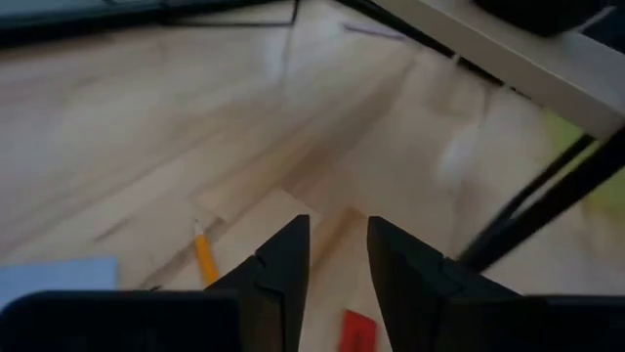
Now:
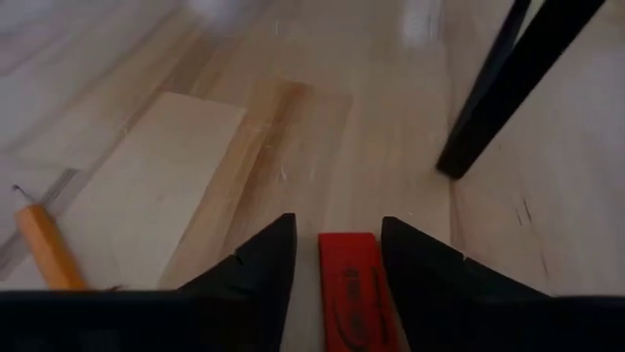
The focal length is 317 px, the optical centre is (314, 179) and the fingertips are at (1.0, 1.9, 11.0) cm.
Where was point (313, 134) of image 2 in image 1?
[355, 250]
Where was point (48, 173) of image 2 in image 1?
[210, 217]
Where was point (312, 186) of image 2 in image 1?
[347, 282]
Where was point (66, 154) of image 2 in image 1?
[218, 208]
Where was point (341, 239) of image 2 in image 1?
[357, 320]
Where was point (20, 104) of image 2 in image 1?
[202, 167]
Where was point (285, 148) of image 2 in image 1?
[335, 254]
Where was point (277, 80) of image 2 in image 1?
[345, 205]
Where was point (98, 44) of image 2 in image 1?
[249, 140]
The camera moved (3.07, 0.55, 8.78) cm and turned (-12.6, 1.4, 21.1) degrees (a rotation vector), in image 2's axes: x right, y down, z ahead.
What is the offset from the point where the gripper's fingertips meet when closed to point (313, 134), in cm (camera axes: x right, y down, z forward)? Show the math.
Same point in image 1: (355, 250)
Lens distortion: small
Without the rotation = (355, 250) rotated by (12.6, -1.4, -21.1) degrees = (356, 163)
Disparity in x = 356 − 313 = 43 px
Pixels from centre = 356 − 314 = 42 px
Depth = (focal length × move right − pixels from centre × move ahead) / disparity = (317 × 3.07 − 42 × 8.78) / 43 = (973.19 − 368.76) / 43 = 604.43 / 43 = 14.1 cm
Right of the camera = (x − centre x) × depth / focal length = (313 − 314) × 14.1 / 317 = 0.0 cm
Down from the camera = (y − centre y) × depth / focal length = (134 − 179) × 14.1 / 317 = -2.0 cm
From the fingertips = (right, down, depth) − fingertips = (0.0, -2.0, 14.1) − (1.0, 1.9, 11.0) = (-1.0, -3.9, 3.1) cm
Between the fingers? no
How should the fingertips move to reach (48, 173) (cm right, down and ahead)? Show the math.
Same point in image 1: (210, 217)
Lens distortion: small
Without the rotation = (210, 217) rotated by (12.6, -1.4, -21.1) degrees = (211, 185)
Disparity in x = 211 − 48 = 163 px
Pixels from centre = 211 − 314 = -103 px
Depth = (focal length × move right − pixels from centre × move ahead) / disparity = (317 × 3.07 − (-103) × 8.78) / 163 = (973.19 − (-904.34)) / 163 = 1877.53 / 163 = 11.5 cm
Right of the camera ≈ -9.8 cm
Down from the camera ≈ -0.2 cm
From the fingertips = (right, down, depth) − fingertips = (-9.8, -0.2, 11.5) − (1.0, 1.9, 11.0) = (-10.8, -2.1, 0.5) cm
Between the fingers? no
